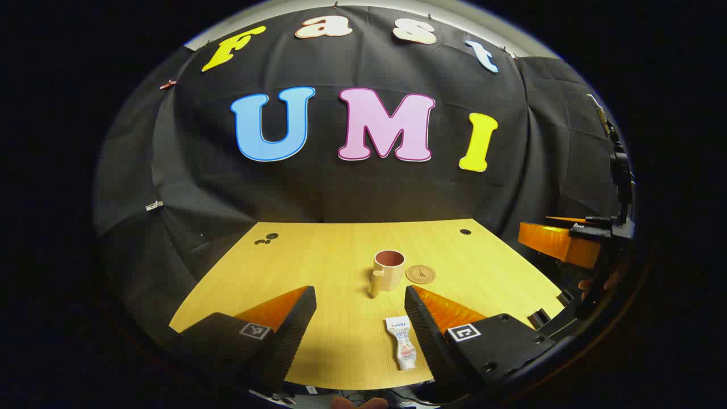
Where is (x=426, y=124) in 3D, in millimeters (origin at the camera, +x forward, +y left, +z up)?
(587, -242, 361)

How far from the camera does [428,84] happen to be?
0.504m

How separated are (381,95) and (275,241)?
736mm

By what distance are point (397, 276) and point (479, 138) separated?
2.277 ft

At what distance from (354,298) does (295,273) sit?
197 millimetres

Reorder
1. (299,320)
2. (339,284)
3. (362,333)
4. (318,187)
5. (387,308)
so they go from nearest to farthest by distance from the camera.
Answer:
(299,320) < (362,333) < (387,308) < (339,284) < (318,187)

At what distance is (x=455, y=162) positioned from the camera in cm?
66.4

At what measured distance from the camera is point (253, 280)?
422 millimetres

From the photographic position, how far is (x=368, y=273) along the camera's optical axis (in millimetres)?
497

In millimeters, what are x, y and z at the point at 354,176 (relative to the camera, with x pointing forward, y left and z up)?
(688, 30, 140)

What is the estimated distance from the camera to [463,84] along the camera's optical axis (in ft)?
1.566

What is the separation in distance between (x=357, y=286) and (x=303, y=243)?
0.294 metres

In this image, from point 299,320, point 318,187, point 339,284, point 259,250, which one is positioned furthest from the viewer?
point 318,187

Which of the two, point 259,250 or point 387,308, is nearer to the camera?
point 387,308

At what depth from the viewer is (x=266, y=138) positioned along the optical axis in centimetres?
56.0

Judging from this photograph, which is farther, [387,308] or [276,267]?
[276,267]

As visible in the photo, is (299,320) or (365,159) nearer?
(299,320)

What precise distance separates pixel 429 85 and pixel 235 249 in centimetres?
102.8

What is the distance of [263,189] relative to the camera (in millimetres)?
679

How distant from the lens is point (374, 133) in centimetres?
60.0

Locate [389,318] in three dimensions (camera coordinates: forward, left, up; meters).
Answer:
(0.330, -0.061, -0.275)

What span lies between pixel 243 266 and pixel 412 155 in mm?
750

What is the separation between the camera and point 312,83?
18.98 inches
